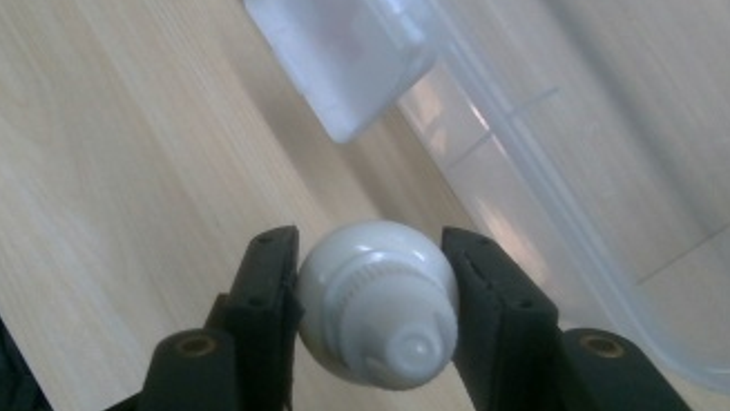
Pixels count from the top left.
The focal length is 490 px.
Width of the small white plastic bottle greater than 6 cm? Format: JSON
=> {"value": false}
